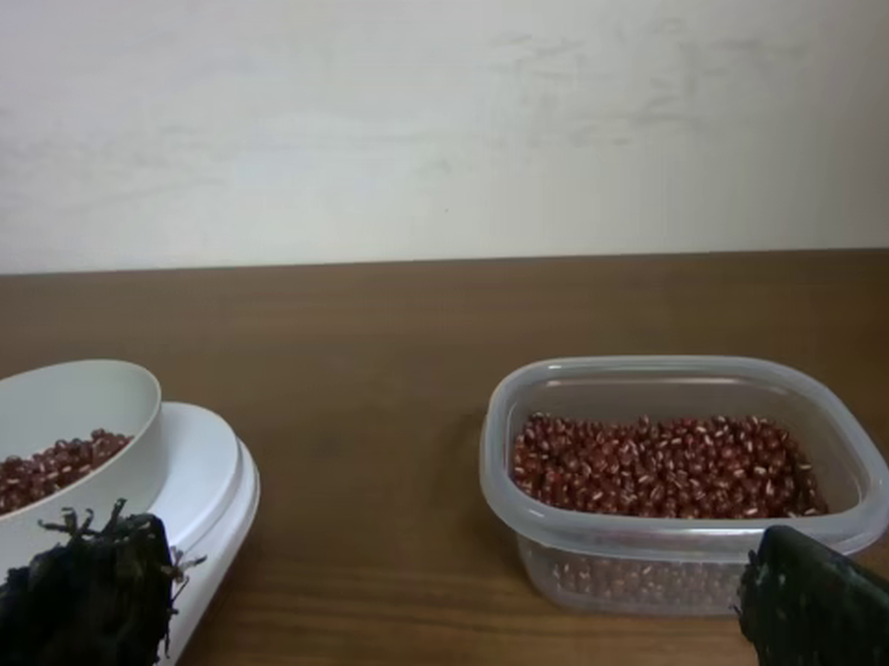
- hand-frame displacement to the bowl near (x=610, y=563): Right: 0.06 m, down: 0.11 m and forward: 0.11 m
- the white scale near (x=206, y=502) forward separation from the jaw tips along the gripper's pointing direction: 0.16 m
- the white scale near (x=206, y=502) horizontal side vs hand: Left
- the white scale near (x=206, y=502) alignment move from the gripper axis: Left: 0.13 m and down: 0.13 m
